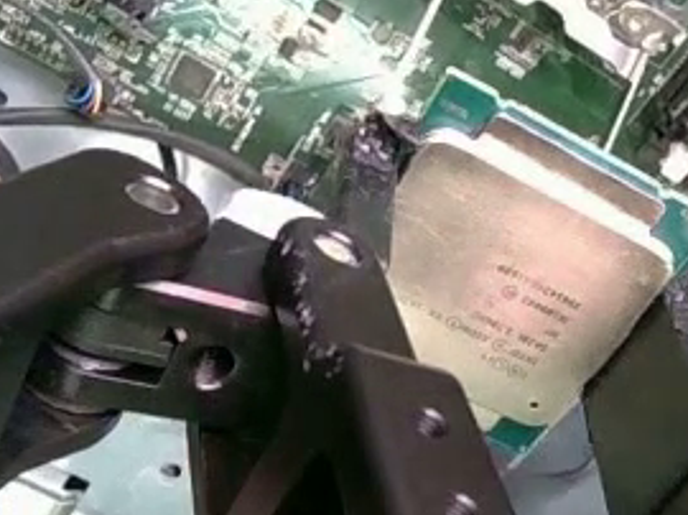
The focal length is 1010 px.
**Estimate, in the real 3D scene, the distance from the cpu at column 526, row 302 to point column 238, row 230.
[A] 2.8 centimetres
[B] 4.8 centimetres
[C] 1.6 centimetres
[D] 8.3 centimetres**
[B]

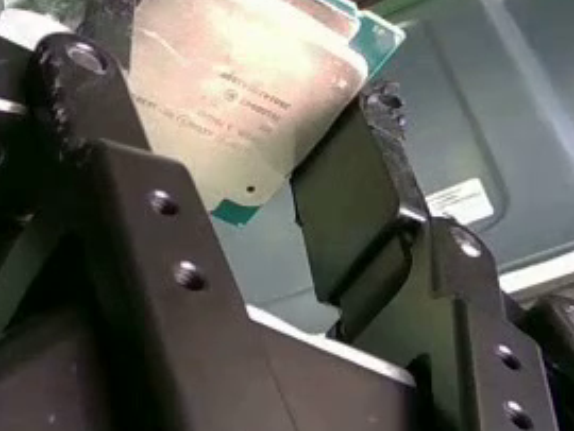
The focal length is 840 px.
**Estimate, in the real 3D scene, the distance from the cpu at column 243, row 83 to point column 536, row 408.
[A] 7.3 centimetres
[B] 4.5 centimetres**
[A]

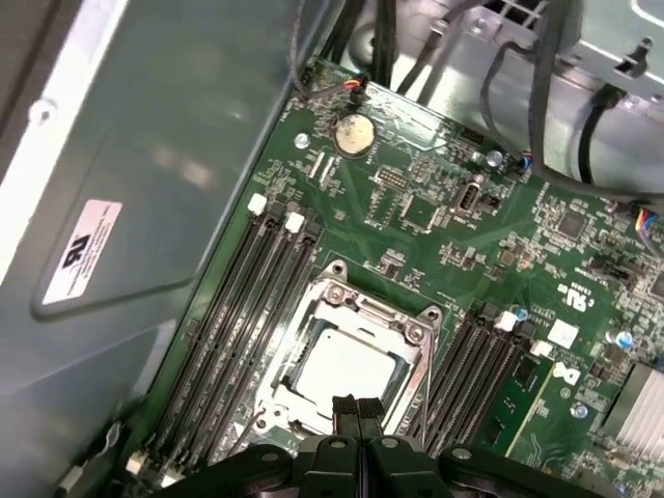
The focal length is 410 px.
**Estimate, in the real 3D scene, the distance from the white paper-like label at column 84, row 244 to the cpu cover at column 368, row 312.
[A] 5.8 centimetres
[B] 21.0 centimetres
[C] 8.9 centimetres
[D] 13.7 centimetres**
[D]

